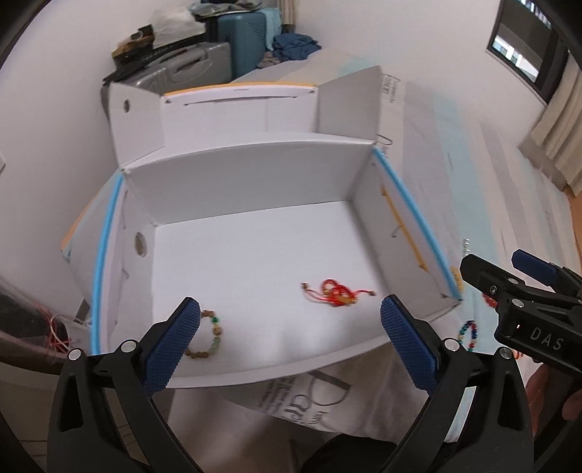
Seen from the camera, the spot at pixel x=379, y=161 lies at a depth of 10.8in.
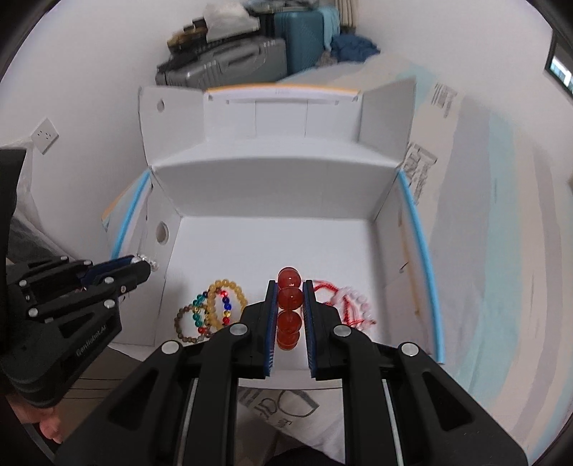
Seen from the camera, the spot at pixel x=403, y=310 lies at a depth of 8.7in.
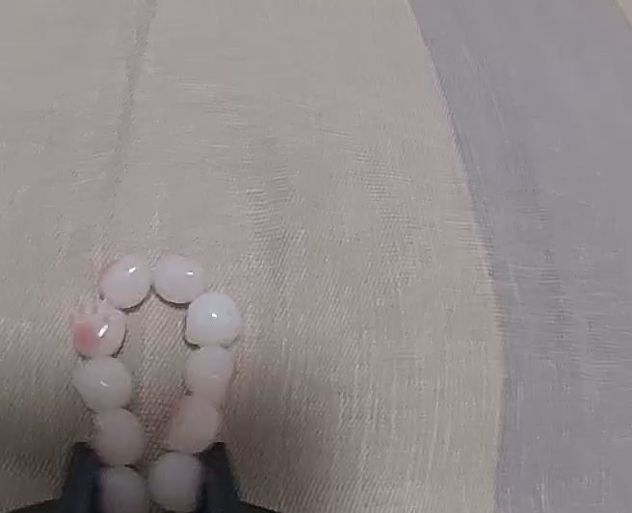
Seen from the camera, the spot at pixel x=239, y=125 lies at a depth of 6.2in.
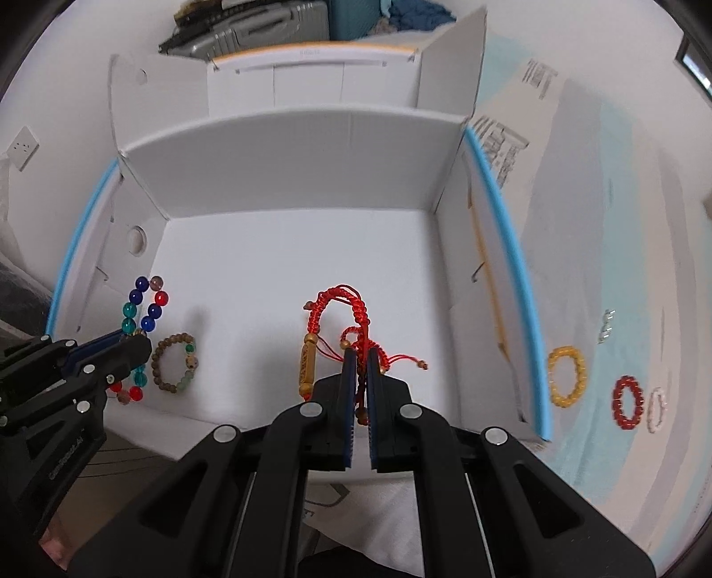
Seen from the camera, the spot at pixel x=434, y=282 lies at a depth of 10.0in.
